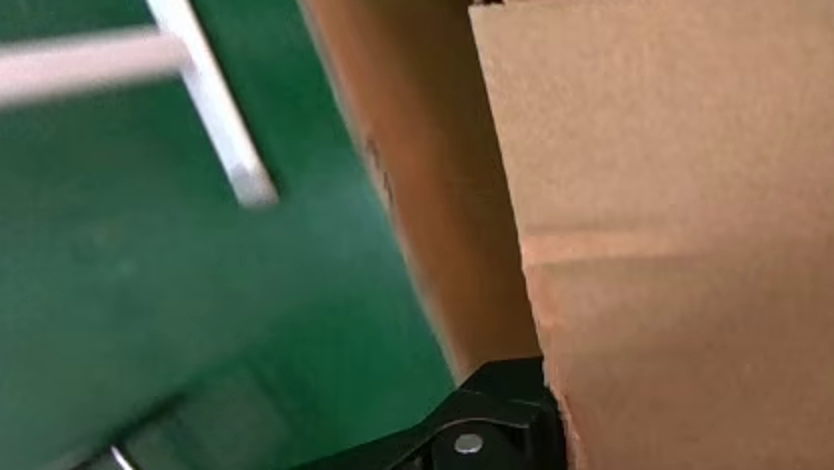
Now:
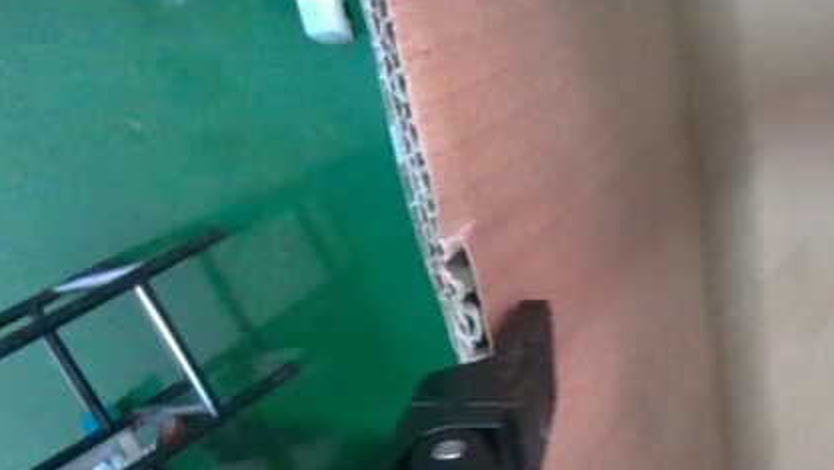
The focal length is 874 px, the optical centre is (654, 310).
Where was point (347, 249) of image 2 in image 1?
[294, 382]
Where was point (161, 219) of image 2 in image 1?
[125, 395]
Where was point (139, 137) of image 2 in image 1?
[99, 326]
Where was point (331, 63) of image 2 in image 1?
[259, 226]
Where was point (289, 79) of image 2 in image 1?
[226, 247]
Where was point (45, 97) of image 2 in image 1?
[11, 310]
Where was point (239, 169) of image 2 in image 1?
[191, 334]
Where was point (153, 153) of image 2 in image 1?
[113, 337]
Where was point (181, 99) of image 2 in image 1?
[134, 284]
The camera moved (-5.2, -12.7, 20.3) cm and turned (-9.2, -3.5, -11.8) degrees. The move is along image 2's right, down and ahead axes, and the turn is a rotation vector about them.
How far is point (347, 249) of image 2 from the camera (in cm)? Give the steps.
Same point in image 1: (294, 382)
Lens distortion: small
With the camera's turn undone = (294, 382) rotated by (9.2, 3.5, 11.8) degrees = (360, 174)
Disparity in y = 174 - 249 = -75 px
Pixels from centre = 174 - 310 = -136 px
Depth = (focal length * move down - pixels from centre * move ahead) / disparity = (874 * (-12.7) - (-136) * 20.3) / (-75) = (-11099.8 - (-2760.8)) / (-75) = -8339 / (-75) = 111.2 cm
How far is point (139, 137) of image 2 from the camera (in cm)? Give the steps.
Same point in image 1: (99, 326)
Lens distortion: small
With the camera's turn undone = (99, 326) rotated by (9.2, 3.5, 11.8) degrees = (183, 80)
Disparity in y = 80 - 137 = -57 px
Pixels from centre = 80 - 310 = -230 px
Depth = (focal length * move down - pixels from centre * move ahead) / disparity = (874 * (-12.7) - (-230) * 20.3) / (-57) = (-11099.8 - (-4669)) / (-57) = -6430.8 / (-57) = 112.8 cm
